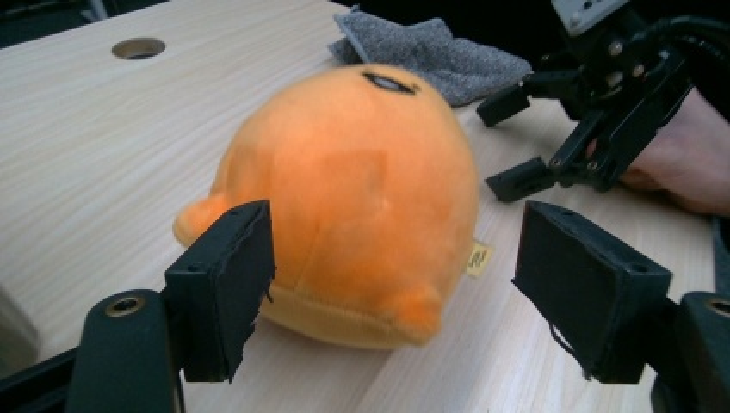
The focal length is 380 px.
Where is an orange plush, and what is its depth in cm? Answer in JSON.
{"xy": [350, 150], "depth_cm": 14.6}
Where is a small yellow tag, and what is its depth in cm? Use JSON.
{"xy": [477, 265], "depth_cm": 23.3}
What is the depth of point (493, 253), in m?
0.241
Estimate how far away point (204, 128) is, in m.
0.300
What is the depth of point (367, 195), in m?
0.145
